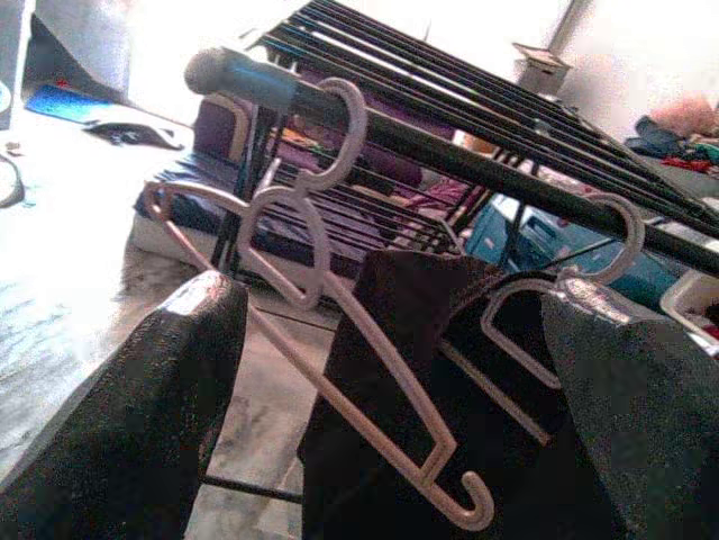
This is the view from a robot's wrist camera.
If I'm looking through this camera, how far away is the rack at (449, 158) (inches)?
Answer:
10.5
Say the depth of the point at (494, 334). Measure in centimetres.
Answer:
30.1
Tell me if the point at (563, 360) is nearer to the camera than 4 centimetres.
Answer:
no
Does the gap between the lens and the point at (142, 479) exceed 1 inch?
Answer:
yes
